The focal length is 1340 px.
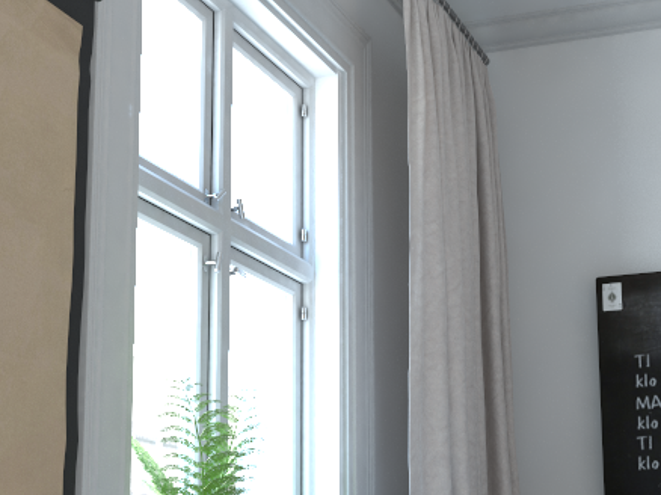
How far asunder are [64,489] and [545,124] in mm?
2602

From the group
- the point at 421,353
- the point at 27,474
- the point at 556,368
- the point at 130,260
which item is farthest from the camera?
the point at 556,368

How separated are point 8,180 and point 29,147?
0.29 ft

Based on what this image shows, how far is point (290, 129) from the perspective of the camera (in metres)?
3.73

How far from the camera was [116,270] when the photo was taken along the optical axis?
2569 mm

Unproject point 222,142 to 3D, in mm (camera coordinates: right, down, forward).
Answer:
(-251, -246, 3251)

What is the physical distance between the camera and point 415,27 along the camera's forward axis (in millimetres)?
3749

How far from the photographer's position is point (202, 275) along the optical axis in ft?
10.3

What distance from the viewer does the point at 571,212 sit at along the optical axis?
4368 millimetres

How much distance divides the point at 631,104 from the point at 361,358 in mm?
1383

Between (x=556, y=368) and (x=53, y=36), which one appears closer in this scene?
(x=53, y=36)

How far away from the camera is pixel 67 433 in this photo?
233 centimetres

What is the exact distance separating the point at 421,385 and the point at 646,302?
102cm

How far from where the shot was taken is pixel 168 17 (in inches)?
125

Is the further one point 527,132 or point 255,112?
point 527,132

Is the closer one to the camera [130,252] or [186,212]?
[130,252]

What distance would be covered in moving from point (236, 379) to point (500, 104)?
171 cm

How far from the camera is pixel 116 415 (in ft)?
8.23

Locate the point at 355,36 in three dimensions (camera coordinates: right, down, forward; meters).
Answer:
(0.08, -0.60, 3.89)

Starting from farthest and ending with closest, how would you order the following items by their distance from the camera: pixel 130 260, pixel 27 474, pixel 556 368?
pixel 556 368 → pixel 130 260 → pixel 27 474

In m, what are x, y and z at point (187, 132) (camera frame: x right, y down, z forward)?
(-0.33, -0.27, 3.20)

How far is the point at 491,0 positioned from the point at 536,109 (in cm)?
39

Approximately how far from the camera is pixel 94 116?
2.55 meters
